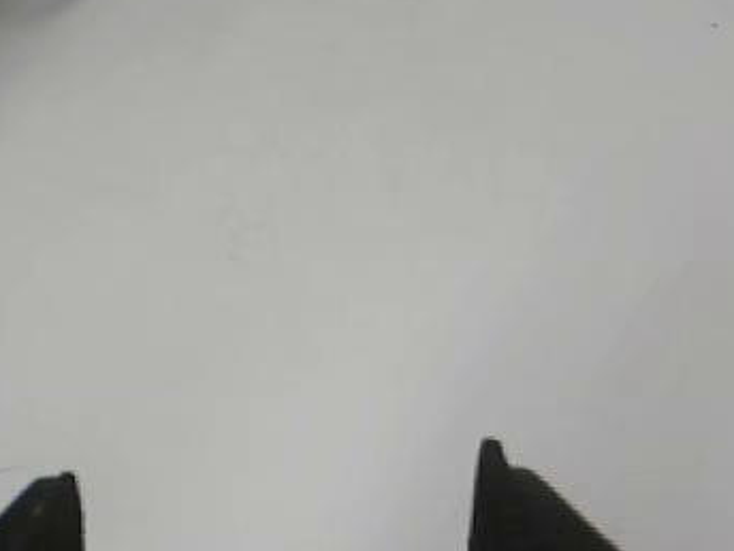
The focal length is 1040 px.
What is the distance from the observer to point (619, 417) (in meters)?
0.40

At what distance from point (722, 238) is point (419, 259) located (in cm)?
12.7

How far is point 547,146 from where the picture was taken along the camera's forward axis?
18.83 inches

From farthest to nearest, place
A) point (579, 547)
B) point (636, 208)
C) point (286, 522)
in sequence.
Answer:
point (636, 208) > point (286, 522) > point (579, 547)

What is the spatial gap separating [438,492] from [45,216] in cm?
20.2

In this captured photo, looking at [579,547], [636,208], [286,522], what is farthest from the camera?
[636,208]

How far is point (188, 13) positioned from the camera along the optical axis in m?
0.52

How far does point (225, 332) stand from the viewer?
0.41m

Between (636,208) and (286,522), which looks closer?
(286,522)

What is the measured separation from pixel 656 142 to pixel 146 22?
0.808 feet

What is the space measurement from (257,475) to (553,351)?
12.6 cm

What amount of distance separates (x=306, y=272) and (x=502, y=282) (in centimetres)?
8.0

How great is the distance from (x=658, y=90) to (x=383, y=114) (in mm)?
128

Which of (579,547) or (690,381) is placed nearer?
(579,547)

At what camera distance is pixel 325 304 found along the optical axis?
41.9 centimetres

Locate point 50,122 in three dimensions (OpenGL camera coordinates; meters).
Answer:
(-0.143, 0.069, -0.468)

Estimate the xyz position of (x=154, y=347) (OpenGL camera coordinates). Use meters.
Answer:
(-0.083, -0.028, -0.401)

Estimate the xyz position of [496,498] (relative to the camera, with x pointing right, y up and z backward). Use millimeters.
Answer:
(13, -23, -110)

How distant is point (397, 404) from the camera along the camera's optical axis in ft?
1.29

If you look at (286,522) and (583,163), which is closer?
(286,522)

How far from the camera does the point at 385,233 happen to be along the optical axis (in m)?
0.44

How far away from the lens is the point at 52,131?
1.528 ft

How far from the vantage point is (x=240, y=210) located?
0.45 m
